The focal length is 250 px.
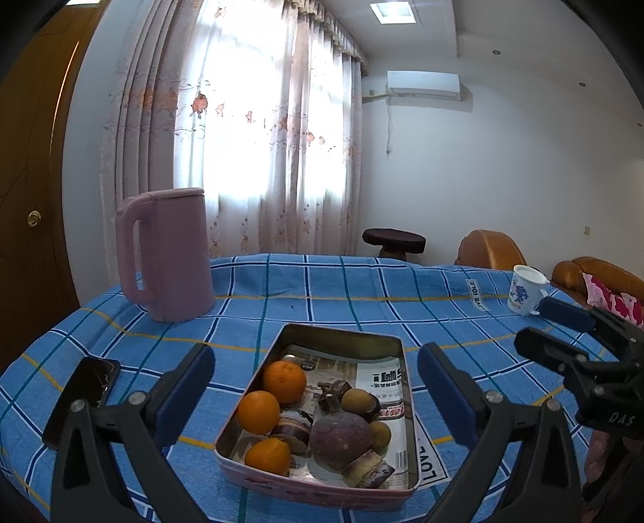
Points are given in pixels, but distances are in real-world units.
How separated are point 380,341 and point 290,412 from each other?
149 millimetres

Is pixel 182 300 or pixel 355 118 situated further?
pixel 355 118

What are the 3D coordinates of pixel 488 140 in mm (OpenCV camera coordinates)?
(1796, -1393, 1781)

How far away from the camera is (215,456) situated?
0.416 feet

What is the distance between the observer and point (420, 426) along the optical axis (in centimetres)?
20.2

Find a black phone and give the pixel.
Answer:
(88, 380)

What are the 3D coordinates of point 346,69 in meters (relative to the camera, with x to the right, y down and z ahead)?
(0.316, -2.039, 1.793)

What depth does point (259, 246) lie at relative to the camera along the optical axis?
1456mm

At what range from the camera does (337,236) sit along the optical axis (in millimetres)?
2281

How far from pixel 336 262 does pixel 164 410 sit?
1.546ft

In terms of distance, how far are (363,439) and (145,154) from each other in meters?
1.046

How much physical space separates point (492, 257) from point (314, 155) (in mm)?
1462

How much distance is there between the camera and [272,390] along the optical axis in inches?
8.66

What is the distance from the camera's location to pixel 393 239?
208.7 centimetres

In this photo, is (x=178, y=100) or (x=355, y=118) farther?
(x=355, y=118)

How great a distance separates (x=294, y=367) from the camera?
24.1 centimetres

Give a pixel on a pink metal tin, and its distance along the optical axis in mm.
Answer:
[342, 334], 298 mm

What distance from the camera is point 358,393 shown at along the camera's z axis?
7.82 inches

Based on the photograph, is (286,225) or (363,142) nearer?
(286,225)

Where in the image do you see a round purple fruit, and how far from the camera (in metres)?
(340, 435), 0.155 metres

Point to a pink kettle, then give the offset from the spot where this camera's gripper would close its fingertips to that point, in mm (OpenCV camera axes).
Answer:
[169,254], offset (-226, -68, 205)
